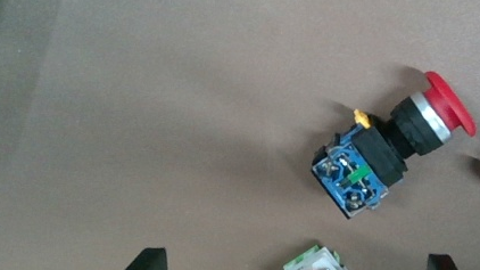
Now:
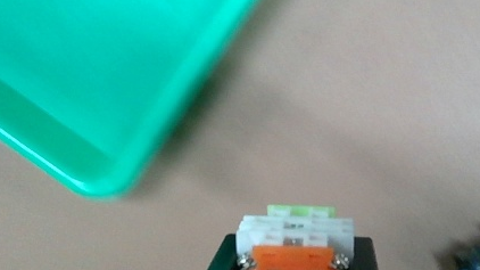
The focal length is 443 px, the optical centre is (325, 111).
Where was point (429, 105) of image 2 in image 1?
out of view
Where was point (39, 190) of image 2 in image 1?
out of view
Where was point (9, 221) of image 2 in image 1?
out of view
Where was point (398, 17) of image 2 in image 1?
out of view
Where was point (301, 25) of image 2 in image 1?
out of view
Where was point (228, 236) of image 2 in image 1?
on the gripper
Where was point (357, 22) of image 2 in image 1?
out of view
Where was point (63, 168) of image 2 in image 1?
out of view
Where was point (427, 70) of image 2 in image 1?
out of view
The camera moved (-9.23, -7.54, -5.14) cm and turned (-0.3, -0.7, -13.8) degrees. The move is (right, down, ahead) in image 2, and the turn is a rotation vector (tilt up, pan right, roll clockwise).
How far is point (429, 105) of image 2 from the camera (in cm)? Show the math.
Same point in image 1: out of view, so can't triangulate
Estimated depth ~ 27.5 cm
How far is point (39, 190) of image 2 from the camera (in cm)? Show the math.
Same point in image 1: out of view, so can't triangulate
Estimated depth ~ 30.0 cm
